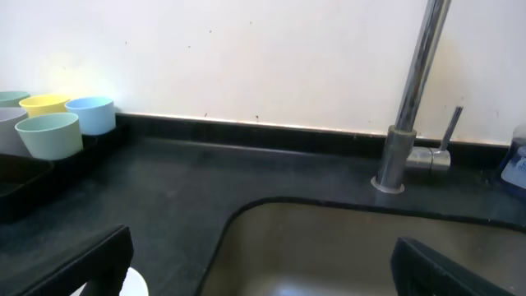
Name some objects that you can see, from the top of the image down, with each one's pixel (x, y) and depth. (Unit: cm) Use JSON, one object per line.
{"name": "yellow cup", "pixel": [38, 105], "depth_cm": 45.7}
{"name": "light blue cup", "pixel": [96, 116], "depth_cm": 46.2}
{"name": "light green cup", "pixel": [52, 136], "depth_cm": 37.4}
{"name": "metal faucet", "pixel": [399, 152], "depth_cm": 36.8}
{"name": "clear soap bottle", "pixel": [511, 173], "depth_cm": 39.9}
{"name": "black tray", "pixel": [26, 183], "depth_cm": 32.9}
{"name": "brown sink", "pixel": [281, 249], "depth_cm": 32.9}

